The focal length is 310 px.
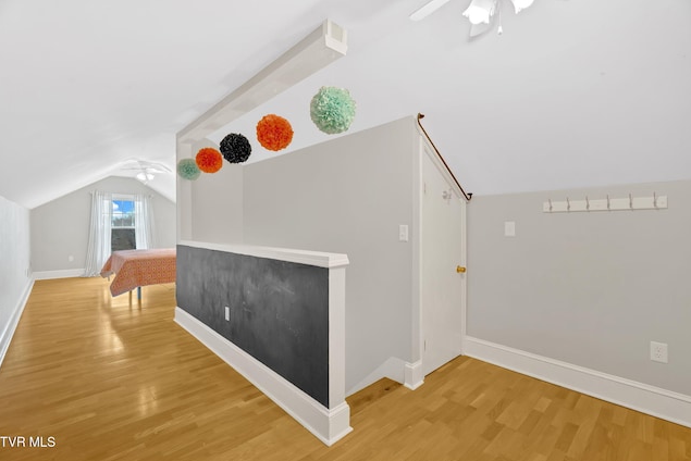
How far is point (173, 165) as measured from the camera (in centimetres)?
545

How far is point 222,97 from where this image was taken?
2.73m

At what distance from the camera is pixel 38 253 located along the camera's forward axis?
6.71 meters

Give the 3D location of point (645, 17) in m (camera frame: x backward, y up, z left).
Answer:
(-1.40, 0.95, -1.35)

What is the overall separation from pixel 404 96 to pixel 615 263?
6.20ft

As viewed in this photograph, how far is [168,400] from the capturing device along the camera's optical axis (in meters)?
2.11

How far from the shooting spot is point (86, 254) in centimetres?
718

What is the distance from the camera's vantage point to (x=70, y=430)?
1791mm

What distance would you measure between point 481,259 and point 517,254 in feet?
1.00

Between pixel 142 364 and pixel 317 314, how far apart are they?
1921 millimetres

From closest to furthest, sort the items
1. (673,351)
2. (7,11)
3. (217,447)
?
1. (7,11)
2. (217,447)
3. (673,351)

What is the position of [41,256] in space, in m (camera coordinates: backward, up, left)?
(-6.75, -0.55, 6.55)

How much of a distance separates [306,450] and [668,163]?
105 inches

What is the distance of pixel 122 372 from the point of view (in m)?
2.53

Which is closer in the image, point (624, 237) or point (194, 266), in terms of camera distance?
point (624, 237)

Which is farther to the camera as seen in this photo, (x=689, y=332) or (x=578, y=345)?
(x=578, y=345)

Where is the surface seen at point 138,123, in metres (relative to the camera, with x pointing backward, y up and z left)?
(-2.83, 0.97, 1.87)

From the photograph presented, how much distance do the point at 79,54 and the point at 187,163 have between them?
71.2 inches

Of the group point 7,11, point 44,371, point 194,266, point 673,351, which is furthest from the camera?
point 194,266

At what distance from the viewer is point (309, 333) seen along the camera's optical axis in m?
1.87

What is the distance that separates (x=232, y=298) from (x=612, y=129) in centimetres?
296

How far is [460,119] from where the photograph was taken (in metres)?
2.26

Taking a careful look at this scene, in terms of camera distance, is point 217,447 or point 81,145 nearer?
point 217,447
